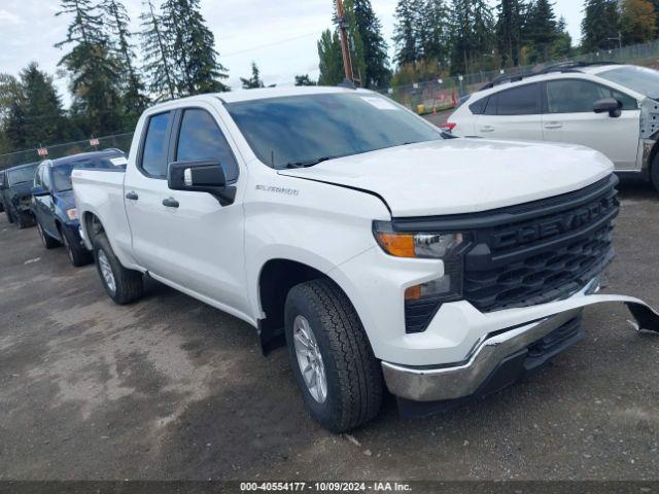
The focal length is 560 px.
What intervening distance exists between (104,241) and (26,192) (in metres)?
11.5

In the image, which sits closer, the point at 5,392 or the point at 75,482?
the point at 75,482

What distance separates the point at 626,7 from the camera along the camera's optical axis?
261 ft

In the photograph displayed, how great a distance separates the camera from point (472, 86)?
1716 inches

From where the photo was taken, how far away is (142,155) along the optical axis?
5.02m

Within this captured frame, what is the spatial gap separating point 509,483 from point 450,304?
90cm

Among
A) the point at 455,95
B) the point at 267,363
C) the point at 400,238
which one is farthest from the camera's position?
the point at 455,95

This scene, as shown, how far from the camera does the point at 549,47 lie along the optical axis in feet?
262

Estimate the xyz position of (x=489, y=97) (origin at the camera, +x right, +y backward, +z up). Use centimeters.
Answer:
(244, -846, 228)

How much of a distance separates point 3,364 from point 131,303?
1.48 m

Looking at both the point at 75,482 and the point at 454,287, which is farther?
the point at 75,482

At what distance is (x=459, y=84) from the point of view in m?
42.2

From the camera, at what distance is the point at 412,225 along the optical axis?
8.12 ft

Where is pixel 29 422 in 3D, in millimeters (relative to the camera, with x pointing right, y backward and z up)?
(-2124, -3930, -1242)

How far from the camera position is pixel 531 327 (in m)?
2.60

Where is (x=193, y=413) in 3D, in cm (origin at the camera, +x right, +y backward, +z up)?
(-91, -369, -111)

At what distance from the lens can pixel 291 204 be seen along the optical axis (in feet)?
9.99

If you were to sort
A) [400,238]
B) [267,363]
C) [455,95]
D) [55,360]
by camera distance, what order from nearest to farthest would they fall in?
[400,238]
[267,363]
[55,360]
[455,95]

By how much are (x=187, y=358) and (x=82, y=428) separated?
104 centimetres

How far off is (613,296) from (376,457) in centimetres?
151

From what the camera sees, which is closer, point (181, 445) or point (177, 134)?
point (181, 445)

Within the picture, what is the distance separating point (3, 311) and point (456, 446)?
6.39 meters

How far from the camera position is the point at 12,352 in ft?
17.9
